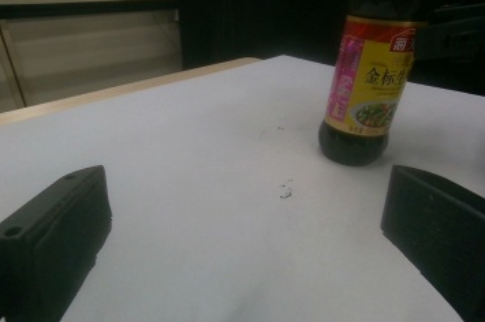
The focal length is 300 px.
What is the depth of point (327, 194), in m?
0.25
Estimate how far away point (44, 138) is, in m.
0.33
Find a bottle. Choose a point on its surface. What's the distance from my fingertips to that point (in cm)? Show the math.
Where the fingertips would meet: at (241, 178), depth ≈ 11.4 cm
Bottle: at (385, 18), depth ≈ 22.5 cm
Forward = object depth − fingertip depth = 22.5 − 11.4 = 11.1 cm
Right of the fingertips ≈ 12.1 cm
Down from the fingertips ≈ -11.5 cm
Total distance = √(forward² + right² + down²) = √(11.1² + 12.1² + (-11.5)²) = 20.0 cm
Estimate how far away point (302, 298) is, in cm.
16.9
